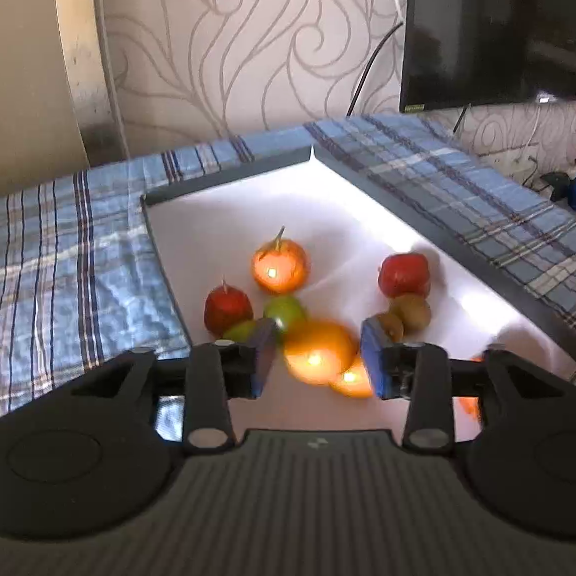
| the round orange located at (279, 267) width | 0.037 m |
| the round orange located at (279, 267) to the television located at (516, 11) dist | 0.720 m |
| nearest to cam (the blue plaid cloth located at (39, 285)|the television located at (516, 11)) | the blue plaid cloth |
